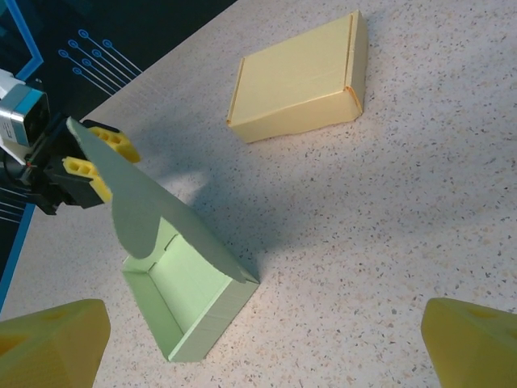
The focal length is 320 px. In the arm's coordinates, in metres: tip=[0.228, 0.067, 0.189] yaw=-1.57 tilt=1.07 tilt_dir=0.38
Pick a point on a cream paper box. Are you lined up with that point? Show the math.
Cream paper box: at (300, 85)
Going straight down, the gripper lands at: (405, 345)
Error right in the picture ≈ -0.041 m
Error up in the picture ≈ 0.242 m
Picture right, in the arm's axes = (cos(yaw), sin(yaw)) = (cos(-1.57), sin(-1.57)) = (0.001, -1.000)
Picture up, in the arm's axes = (-sin(yaw), cos(yaw)) = (1.000, 0.001)
Move = error right × picture right + error up × picture up = -0.041 × (0.001, -1.000) + 0.242 × (1.000, 0.001) = (0.242, 0.041) m
Goal = tip + move = (0.228, 0.067) + (0.242, 0.041) = (0.470, 0.108) m
Length of the move = √(0.242² + 0.041²) = 0.245 m
Lined up (within 0.02 m)? 0.245 ≥ 0.02, so no
